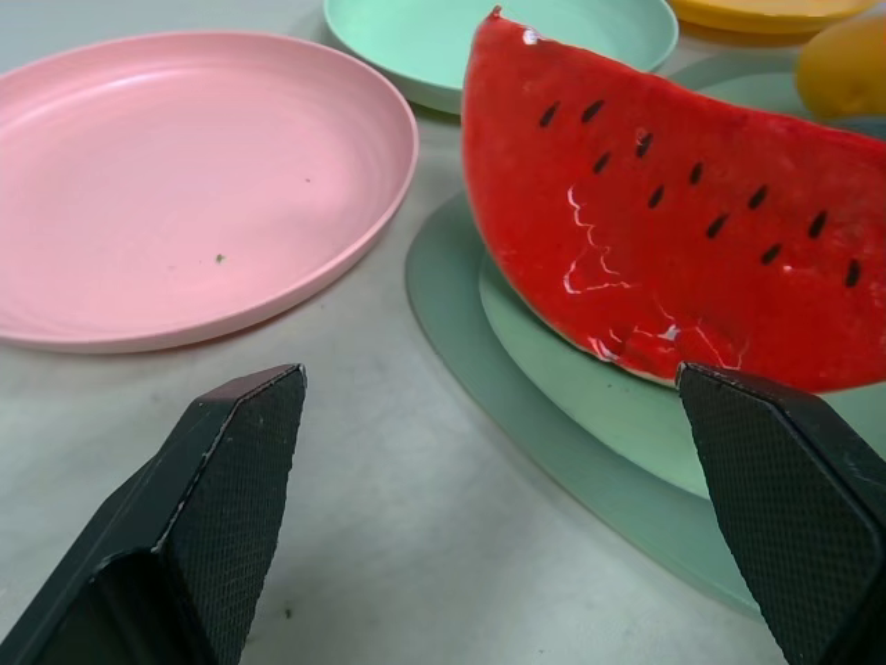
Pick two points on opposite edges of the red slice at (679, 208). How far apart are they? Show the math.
True size ≈ 7.7 cm
Opposite edges: (625, 368), (717, 99)
Size in the image = √((717 − 625)² + (368 − 99)²) = 284 px
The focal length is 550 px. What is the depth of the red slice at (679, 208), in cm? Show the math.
Distance = focal length × true size / size in the image = 550 × 7.7 / 284 = 14.9 cm
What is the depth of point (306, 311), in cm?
19.3
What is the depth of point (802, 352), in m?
0.137
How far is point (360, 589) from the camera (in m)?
0.139
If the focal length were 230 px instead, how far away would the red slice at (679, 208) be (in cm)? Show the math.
Distance = focal length × true size / size in the image = 230 × 7.7 / 284 = 6.2 cm
